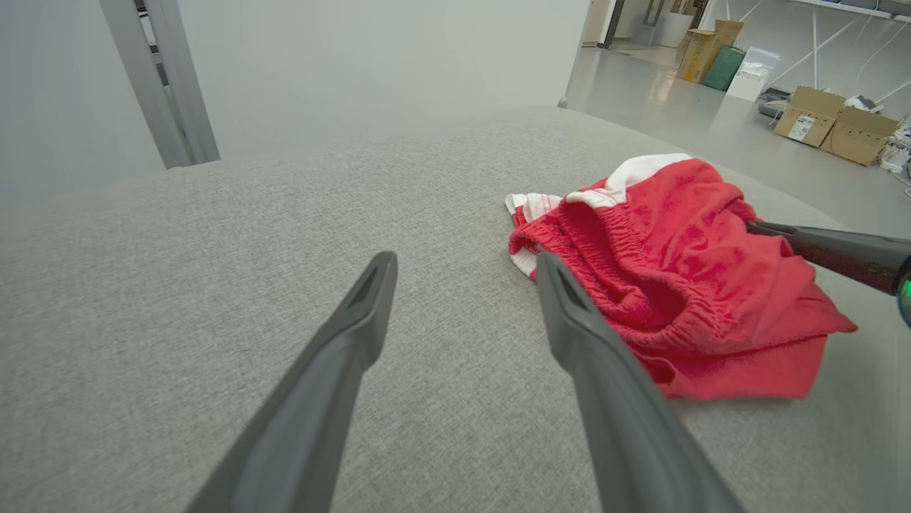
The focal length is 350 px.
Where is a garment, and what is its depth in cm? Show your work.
Pixel: (683, 270)
Edge pixels: (581, 188), (812, 386)
Apparent size = √((812 - 581)² + (386 - 188)²) = 304 px
Physical size ≈ 15.6 cm
Depth = focal length · physical size / apparent size = 350 · 15.6 / 304 = 18.0 cm
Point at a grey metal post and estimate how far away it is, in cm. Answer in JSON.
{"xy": [164, 85], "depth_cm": 45.5}
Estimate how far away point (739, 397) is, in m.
0.17
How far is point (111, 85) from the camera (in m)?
0.42
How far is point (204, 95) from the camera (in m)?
0.49
